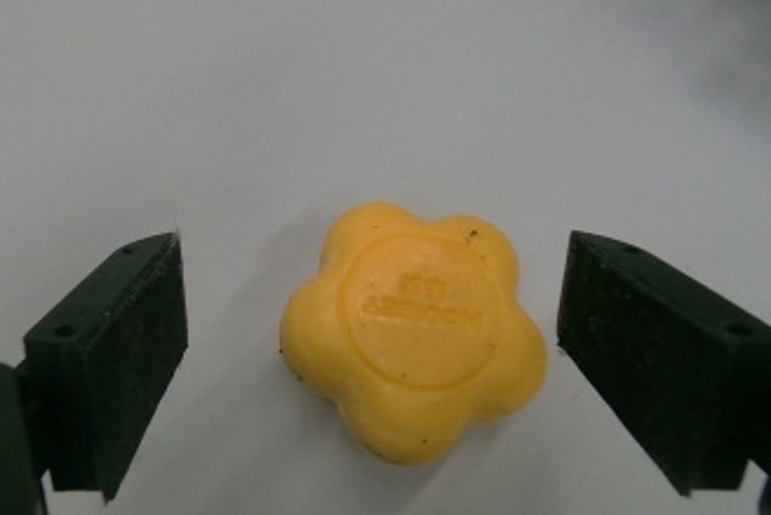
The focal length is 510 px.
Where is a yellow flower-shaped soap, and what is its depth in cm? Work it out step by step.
Pixel: (412, 337)
Edges: (332, 233), (505, 412)
Apparent size = √((505 − 332)² + (412 − 233)²) = 249 px
Physical size ≈ 5.9 cm
Distance = focal length × physical size ÷ apparent size = 510 × 5.9 ÷ 249 = 12.1 cm
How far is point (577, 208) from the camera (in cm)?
17.2
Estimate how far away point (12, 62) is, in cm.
19.0
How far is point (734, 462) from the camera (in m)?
0.067
